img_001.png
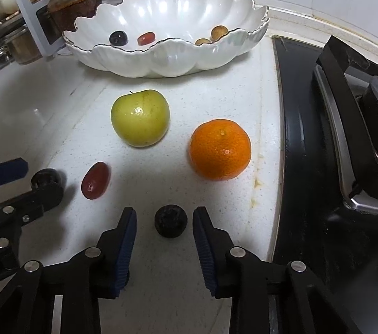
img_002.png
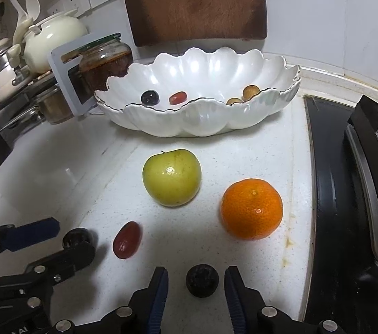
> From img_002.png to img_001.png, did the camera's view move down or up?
Down.
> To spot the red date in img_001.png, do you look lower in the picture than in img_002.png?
No.
